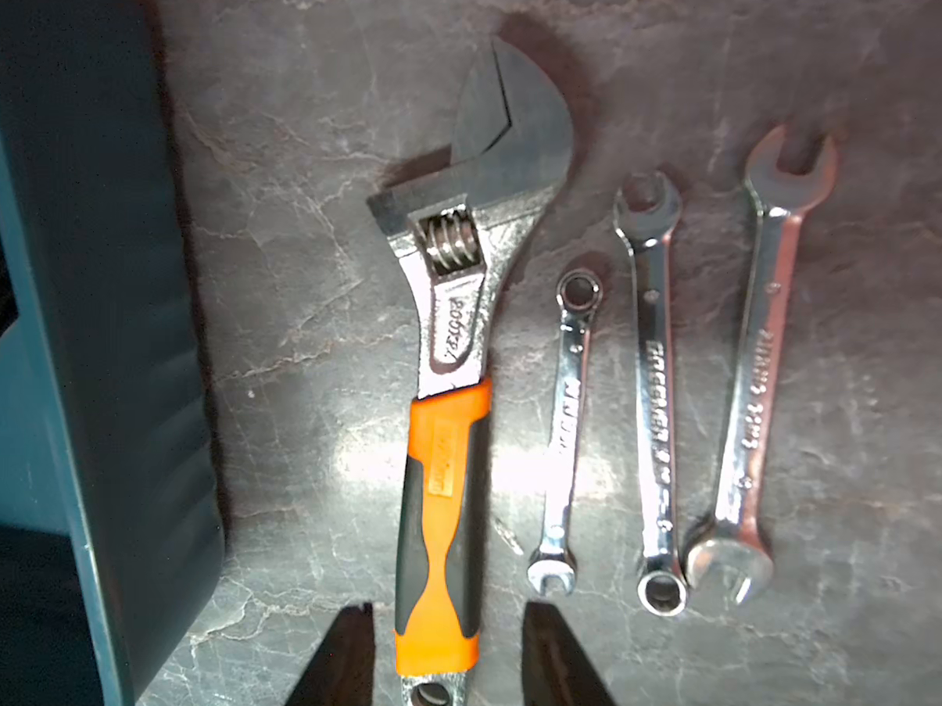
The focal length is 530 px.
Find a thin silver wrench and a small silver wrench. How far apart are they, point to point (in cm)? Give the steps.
Thin silver wrench: at (650, 215), depth ≈ 13.7 cm
Small silver wrench: at (728, 544), depth ≈ 15.1 cm
Difference in the image plane ≈ 8.9 cm
Depth difference = 15.1 − 13.7 = 1.4 cm
Distance = √(difference in the image plane² + depth difference²) = √(8.9² + 1.4²) = 9.0 cm
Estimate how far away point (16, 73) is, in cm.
10.2
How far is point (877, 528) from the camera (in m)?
0.145
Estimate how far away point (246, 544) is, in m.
0.197
